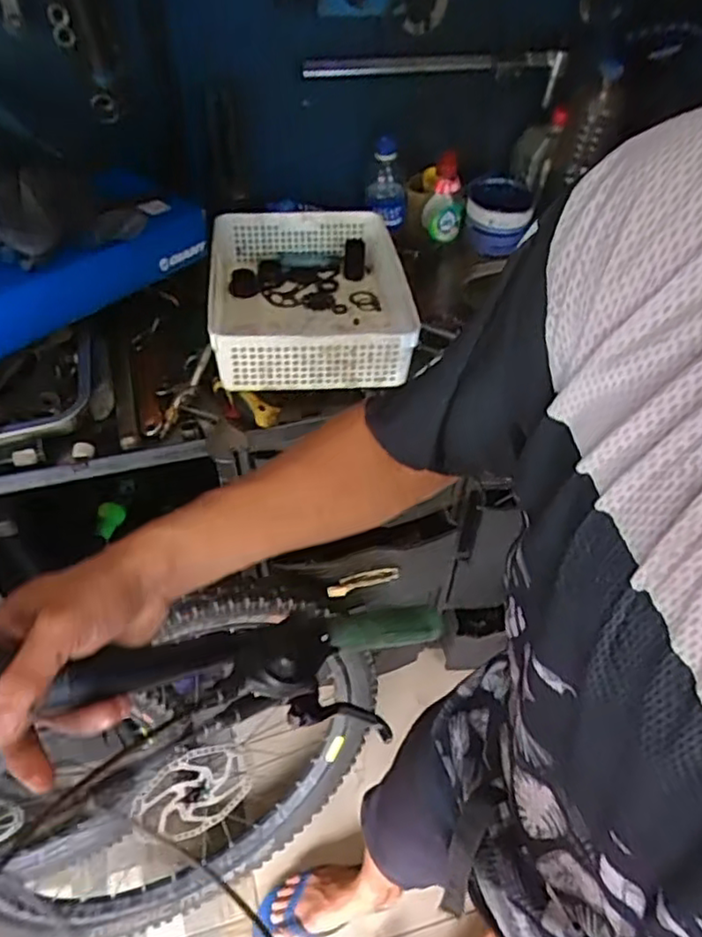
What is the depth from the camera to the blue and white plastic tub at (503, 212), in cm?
103.9
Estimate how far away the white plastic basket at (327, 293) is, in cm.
89.3
